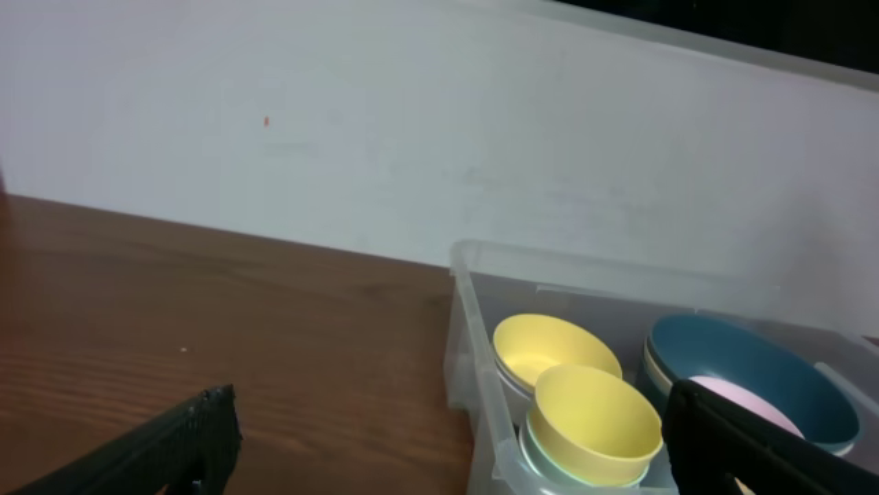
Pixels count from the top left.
With 200 mm more along my pointing direction, would I still be short of the yellow bowl located at (596,424)? (Y/N) Answer: N
For alignment with the yellow bowl located at (596,424), would you move the gripper left or right? Answer: right
In the end effector frame, what up/down move lines me up with the yellow bowl located at (596,424)? Use millimeters. Answer: 151 down
